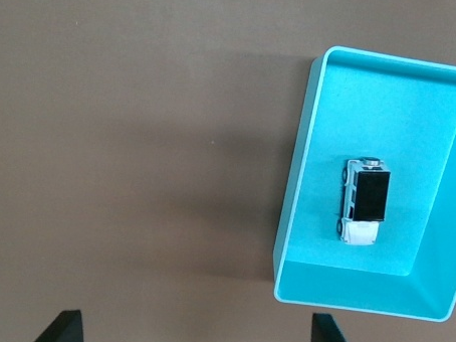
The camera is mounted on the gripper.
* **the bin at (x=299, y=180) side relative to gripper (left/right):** right
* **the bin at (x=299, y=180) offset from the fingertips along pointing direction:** 29.9 cm
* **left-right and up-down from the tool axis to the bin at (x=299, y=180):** right: 10.0 cm, then up: 2.7 cm
